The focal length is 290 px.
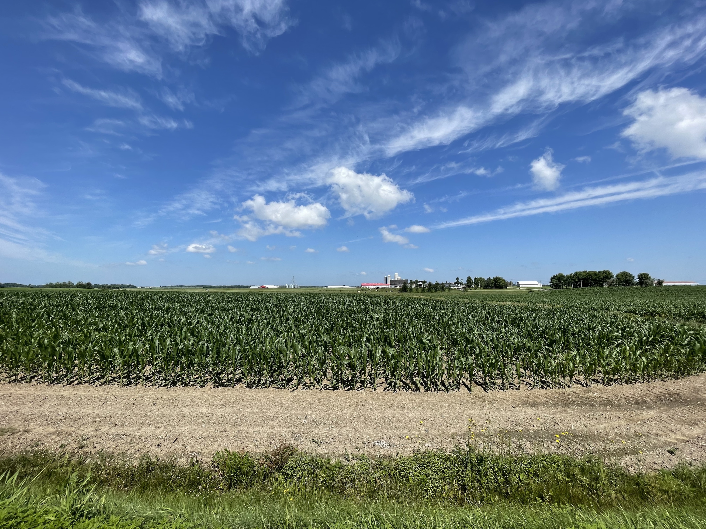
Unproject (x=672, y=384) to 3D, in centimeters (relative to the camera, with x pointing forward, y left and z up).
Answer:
(954, -1049, -394)

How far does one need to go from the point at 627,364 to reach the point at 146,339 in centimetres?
1659

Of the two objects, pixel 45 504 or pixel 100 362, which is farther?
pixel 100 362

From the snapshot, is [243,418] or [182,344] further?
[182,344]

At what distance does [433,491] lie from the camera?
170 inches

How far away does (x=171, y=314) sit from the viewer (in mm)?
18906

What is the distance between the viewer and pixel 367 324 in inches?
587

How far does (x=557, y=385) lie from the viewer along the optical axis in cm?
942

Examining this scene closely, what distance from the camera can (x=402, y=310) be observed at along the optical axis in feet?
77.6

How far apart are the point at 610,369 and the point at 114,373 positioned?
16538 millimetres

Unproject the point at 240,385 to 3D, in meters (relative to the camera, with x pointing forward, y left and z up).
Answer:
(9.11, 3.51, -3.79)

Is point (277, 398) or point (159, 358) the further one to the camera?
point (159, 358)

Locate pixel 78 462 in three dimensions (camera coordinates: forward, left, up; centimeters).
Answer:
(497, 469, -339)

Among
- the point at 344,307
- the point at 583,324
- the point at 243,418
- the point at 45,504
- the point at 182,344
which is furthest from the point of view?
the point at 344,307

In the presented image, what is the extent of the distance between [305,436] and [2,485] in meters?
4.18

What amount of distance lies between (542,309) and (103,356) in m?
29.0

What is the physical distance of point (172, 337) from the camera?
1084 cm

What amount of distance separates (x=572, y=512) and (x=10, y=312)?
27.7m

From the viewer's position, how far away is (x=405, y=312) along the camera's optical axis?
70.5ft

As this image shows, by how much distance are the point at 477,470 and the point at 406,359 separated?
4.47 meters

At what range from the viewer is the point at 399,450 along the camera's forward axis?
18.1ft

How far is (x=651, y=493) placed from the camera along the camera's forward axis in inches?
169

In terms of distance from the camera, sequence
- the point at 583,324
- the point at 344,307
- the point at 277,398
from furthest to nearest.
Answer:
the point at 344,307 → the point at 583,324 → the point at 277,398
